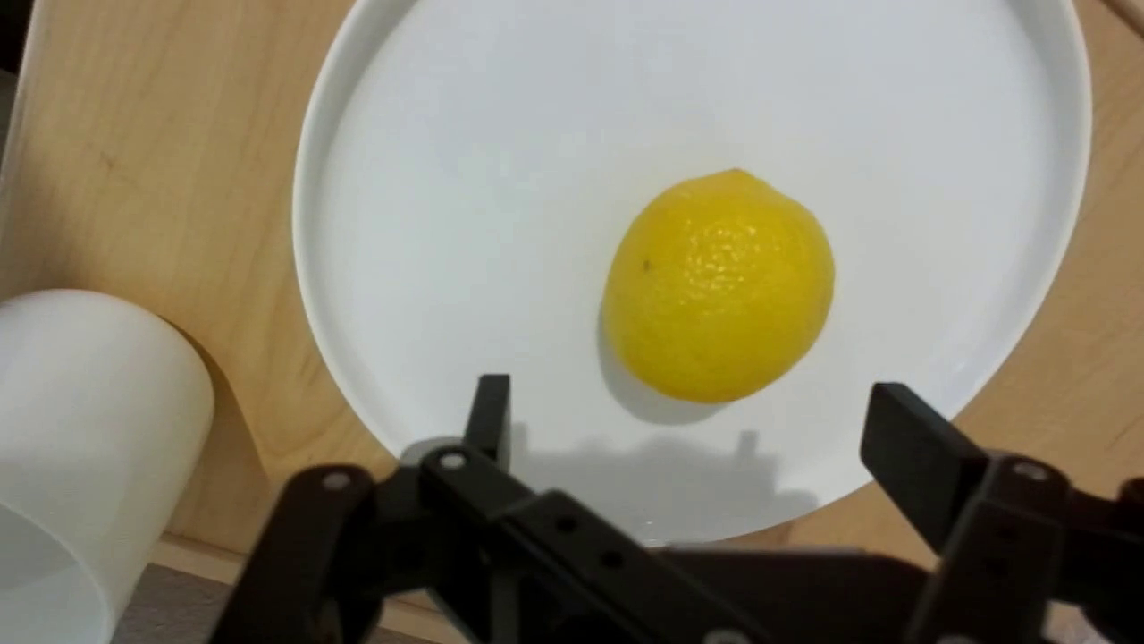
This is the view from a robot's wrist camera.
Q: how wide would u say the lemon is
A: 65 mm
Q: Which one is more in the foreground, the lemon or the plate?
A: The lemon
